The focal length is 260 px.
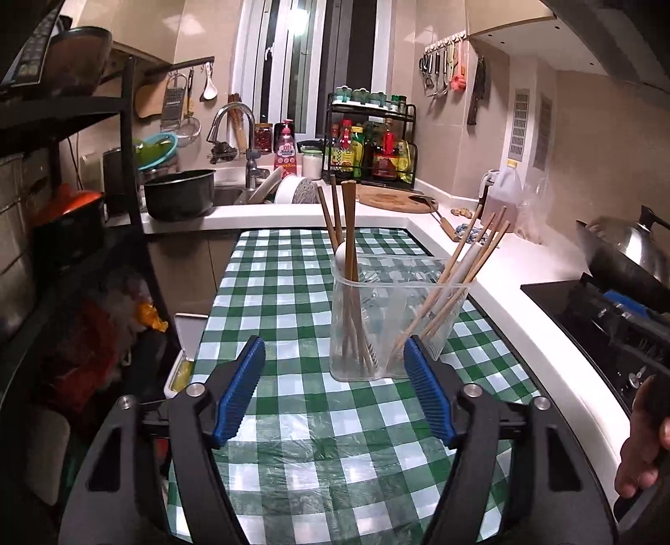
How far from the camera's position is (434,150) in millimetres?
924

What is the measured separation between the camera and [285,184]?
817mm

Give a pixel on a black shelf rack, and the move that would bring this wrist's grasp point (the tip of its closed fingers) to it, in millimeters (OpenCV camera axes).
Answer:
(126, 168), offset (-569, -318, 352)

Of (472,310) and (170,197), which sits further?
(170,197)

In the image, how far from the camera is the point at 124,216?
0.636 metres

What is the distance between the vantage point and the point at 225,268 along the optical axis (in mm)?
744

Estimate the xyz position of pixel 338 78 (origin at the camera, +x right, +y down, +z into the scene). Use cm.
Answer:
(1.4, -98.5, 103.9)

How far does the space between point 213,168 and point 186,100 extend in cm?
39.7

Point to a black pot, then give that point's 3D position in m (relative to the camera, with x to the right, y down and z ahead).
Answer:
[180,199], at (-0.398, -0.187, 0.556)

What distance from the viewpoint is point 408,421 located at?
256mm

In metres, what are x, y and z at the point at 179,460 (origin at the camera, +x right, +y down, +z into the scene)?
(-0.040, 0.049, 0.044)

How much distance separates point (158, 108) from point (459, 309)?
1426 millimetres

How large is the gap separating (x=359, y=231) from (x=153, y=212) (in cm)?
59.1

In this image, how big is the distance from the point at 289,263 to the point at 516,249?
2.120 feet

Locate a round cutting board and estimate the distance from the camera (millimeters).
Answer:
(398, 199), 847 millimeters

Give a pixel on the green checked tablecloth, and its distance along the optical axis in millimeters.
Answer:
(293,285), 486 millimeters

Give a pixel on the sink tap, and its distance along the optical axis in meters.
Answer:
(252, 163), 0.979 meters

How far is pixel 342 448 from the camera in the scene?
0.743 feet

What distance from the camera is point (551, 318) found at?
342mm

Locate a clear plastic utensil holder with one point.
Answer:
(390, 319)

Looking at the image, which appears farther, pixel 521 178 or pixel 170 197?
pixel 521 178

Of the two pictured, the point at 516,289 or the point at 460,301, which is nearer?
the point at 460,301

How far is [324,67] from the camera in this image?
99.7 centimetres
